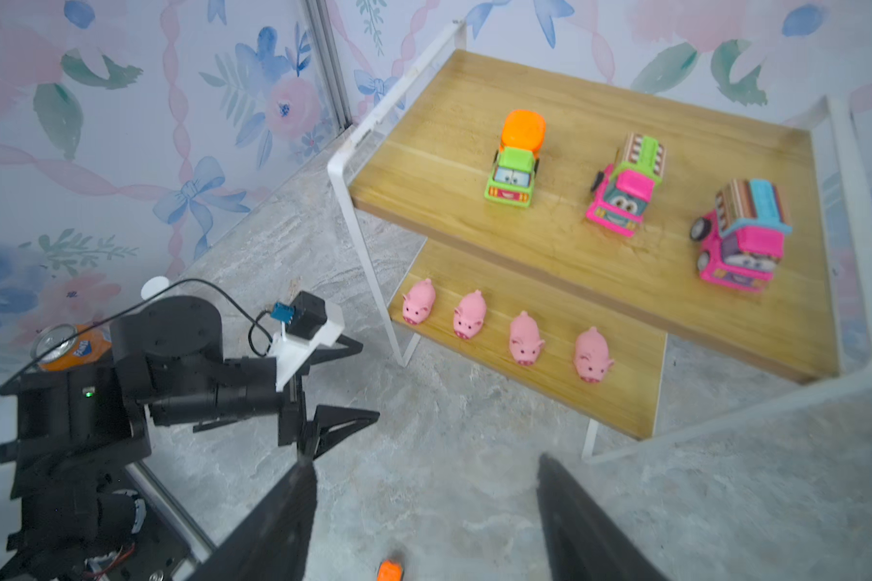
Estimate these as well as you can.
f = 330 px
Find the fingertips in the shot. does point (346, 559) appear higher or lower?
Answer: Lower.
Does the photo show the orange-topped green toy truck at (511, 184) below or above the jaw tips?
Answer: Above.
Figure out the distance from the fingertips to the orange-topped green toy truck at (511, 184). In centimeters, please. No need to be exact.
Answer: Around 17 cm.
